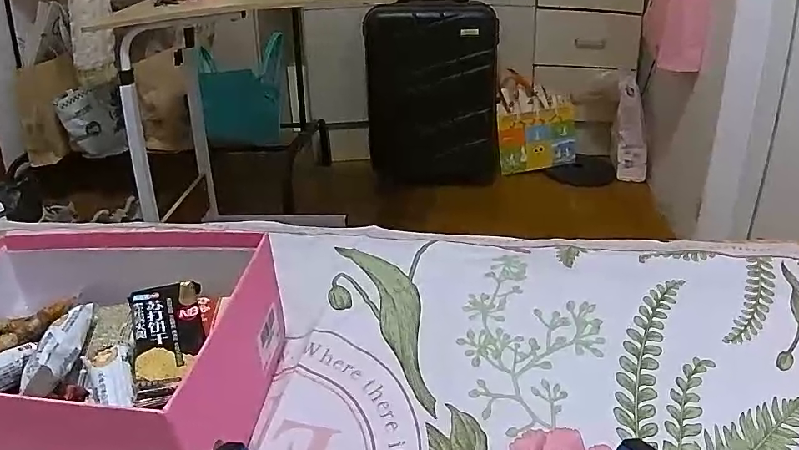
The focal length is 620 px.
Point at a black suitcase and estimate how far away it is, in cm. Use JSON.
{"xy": [431, 50], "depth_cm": 157.9}
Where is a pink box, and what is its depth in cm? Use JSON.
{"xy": [52, 449], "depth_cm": 34.3}
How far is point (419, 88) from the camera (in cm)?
164.8
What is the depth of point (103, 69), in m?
1.356
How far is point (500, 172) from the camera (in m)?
1.898
